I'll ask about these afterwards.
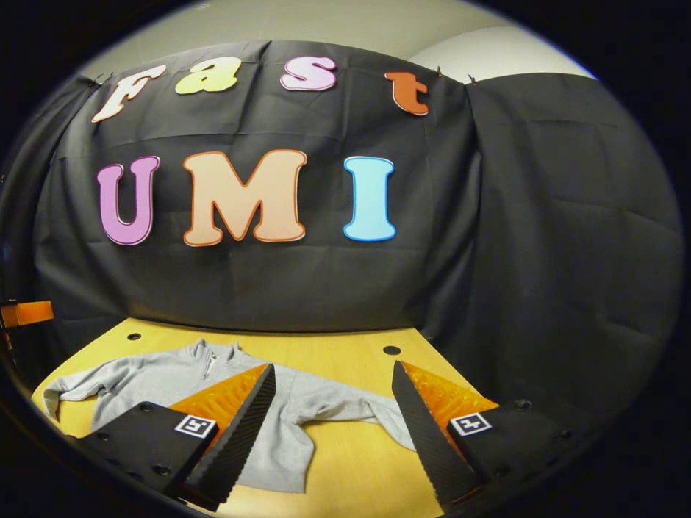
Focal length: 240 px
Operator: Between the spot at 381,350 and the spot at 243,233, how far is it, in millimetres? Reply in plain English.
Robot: Measured in 3D, the distance from the spot at 243,233 to the spot at 381,350 is 567 mm.
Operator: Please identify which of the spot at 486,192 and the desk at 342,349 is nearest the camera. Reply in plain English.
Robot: Looking at the spot at 486,192 and the desk at 342,349, the camera sits closer to the desk at 342,349.
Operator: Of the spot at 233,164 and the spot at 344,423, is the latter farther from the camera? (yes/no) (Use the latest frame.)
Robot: no
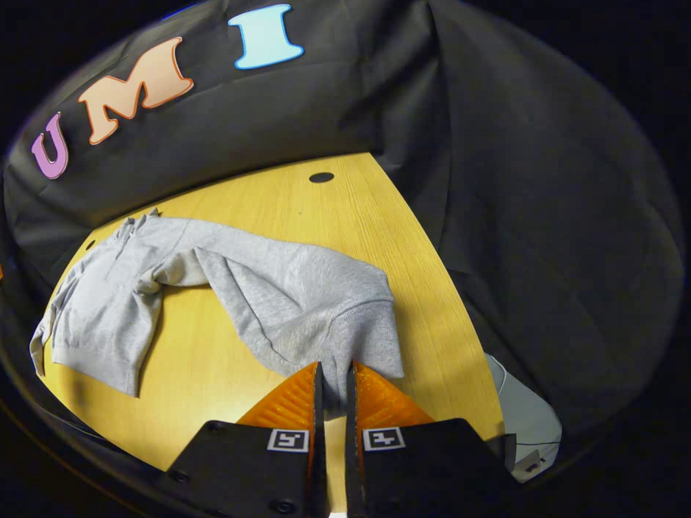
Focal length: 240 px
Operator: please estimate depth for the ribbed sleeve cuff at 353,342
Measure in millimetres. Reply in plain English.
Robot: The photo places the ribbed sleeve cuff at 353,342 at a depth of 135 mm.
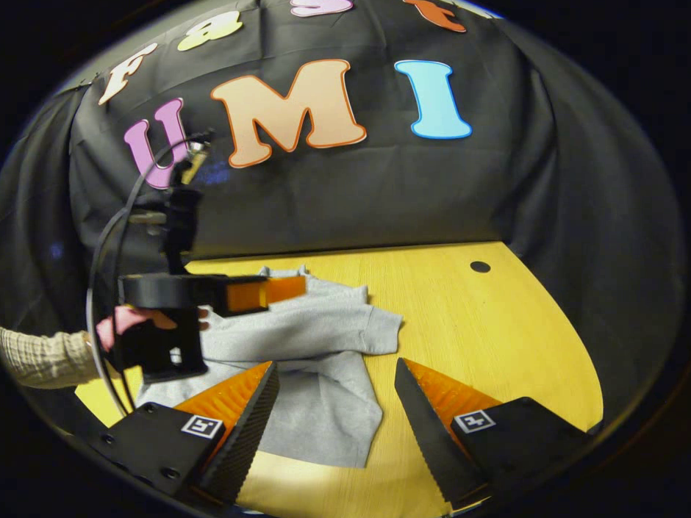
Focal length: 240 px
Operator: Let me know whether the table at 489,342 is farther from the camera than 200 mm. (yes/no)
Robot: yes
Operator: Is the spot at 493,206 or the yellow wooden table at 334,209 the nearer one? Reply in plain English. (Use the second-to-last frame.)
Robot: Weighing the spot at 493,206 against the yellow wooden table at 334,209 for camera distance, the nearer is the yellow wooden table at 334,209.
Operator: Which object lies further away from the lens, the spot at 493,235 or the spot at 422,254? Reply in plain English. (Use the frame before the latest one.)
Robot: Looking at the spot at 493,235 and the spot at 422,254, the one further back is the spot at 493,235.
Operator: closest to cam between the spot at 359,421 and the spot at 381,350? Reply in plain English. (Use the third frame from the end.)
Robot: In the comparison between the spot at 359,421 and the spot at 381,350, the closer to the camera is the spot at 359,421.
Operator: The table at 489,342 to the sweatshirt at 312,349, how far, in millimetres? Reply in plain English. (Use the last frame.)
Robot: Going straight from the table at 489,342 to the sweatshirt at 312,349 covers 305 mm.
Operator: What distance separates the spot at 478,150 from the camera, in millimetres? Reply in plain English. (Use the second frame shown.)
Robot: The camera is separated from the spot at 478,150 by 525 mm.
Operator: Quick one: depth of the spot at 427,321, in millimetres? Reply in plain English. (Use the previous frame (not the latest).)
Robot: The spot at 427,321 sits 247 mm from the camera.
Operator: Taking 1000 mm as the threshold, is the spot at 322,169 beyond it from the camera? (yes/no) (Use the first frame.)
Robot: no
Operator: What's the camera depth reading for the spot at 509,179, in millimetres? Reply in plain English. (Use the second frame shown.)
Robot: From the lens, the spot at 509,179 is about 476 mm away.
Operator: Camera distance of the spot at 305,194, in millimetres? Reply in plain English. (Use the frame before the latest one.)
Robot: The distance between the lens and the spot at 305,194 is 456 mm.
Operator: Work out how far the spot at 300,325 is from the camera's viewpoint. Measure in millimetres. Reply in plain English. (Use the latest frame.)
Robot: Looking through the camera, the spot at 300,325 is about 401 mm away.
